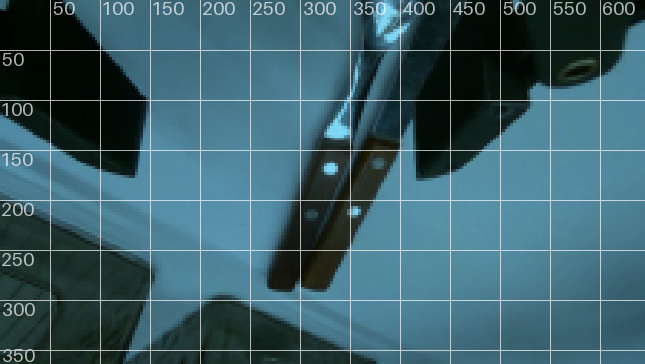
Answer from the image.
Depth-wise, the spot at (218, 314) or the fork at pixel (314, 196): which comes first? The fork at pixel (314, 196)
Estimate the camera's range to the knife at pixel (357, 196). 16.0 cm
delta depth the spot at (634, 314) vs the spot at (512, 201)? 7.6 cm
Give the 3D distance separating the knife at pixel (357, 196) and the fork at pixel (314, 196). 1.9 cm
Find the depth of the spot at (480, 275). 21.8 cm
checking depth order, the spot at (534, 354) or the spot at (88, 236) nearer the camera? The spot at (88, 236)
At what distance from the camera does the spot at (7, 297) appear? 19.9 cm
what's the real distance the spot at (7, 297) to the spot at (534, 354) 36.1 cm
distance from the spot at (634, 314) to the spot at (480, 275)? 13.5 cm
